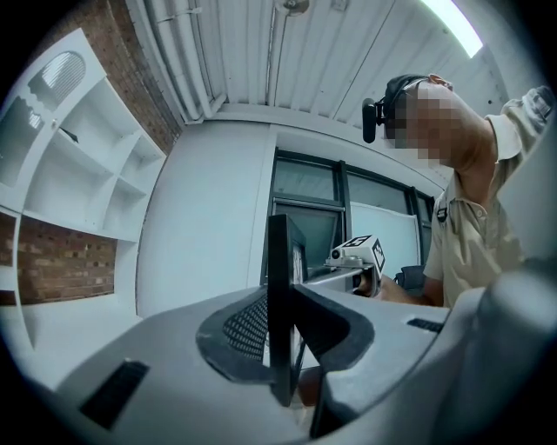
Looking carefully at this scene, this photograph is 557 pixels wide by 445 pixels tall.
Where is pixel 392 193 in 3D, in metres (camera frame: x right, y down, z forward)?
(1.931, -0.481, 1.822)

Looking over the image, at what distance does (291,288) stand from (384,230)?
2.112 meters

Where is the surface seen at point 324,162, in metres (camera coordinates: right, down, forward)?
(0.617, -0.808, 1.672)

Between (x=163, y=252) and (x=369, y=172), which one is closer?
(x=163, y=252)

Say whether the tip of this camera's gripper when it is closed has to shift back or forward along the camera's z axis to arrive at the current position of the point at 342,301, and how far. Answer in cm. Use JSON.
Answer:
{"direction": "back", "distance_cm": 3.9}

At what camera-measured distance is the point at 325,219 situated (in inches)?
60.16

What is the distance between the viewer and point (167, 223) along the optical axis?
3.042ft

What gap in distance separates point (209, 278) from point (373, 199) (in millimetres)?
2278

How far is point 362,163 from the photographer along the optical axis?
1.626m

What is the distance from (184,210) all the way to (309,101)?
5.563 ft

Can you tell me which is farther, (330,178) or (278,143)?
(330,178)

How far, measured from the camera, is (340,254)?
24.1 centimetres

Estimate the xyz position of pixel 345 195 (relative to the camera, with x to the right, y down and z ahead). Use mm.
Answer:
(801, -311, 1491)

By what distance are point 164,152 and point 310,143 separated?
161.8cm

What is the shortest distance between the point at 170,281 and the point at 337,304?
1262 millimetres

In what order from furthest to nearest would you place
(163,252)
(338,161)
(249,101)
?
1. (338,161)
2. (249,101)
3. (163,252)

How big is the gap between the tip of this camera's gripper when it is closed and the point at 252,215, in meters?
0.971

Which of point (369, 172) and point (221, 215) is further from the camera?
point (369, 172)

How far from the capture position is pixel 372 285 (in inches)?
7.12

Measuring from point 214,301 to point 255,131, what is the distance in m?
1.581

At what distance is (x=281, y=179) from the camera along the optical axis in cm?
162.0

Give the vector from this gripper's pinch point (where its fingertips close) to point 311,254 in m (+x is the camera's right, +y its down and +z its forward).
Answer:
(0.354, 0.324, 1.342)

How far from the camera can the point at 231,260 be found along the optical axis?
94.8 centimetres

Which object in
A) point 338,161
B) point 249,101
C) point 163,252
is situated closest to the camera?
point 163,252

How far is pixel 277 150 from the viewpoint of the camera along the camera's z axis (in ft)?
5.080

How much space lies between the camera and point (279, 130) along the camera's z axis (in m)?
1.284

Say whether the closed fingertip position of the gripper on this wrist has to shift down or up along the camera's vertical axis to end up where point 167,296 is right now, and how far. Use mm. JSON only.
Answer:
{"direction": "down", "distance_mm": 563}
